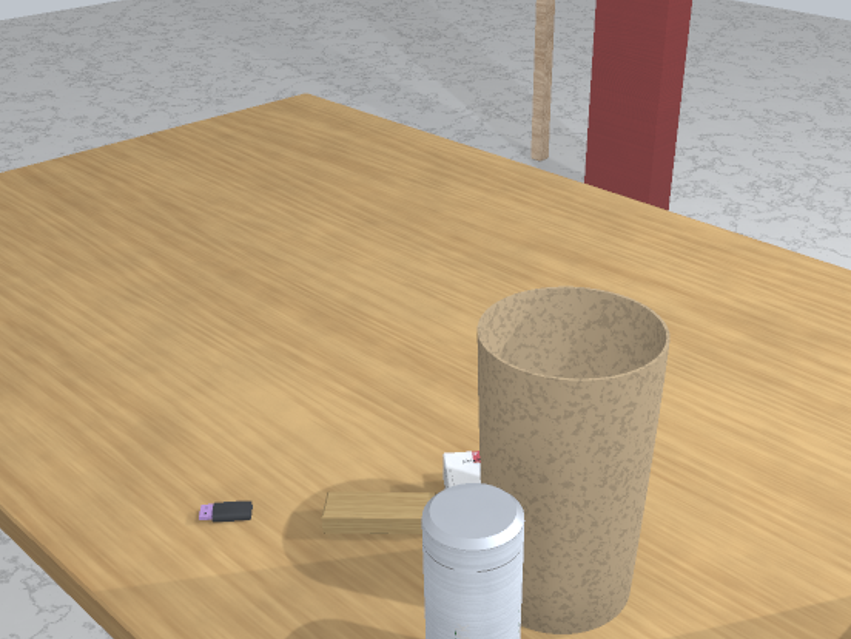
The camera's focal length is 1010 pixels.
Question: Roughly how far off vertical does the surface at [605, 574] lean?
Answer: 2 degrees

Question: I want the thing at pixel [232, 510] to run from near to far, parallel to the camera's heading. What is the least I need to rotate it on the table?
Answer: 87 degrees

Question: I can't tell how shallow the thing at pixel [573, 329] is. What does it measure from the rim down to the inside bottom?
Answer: 19 centimetres

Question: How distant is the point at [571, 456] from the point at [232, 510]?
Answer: 29 centimetres

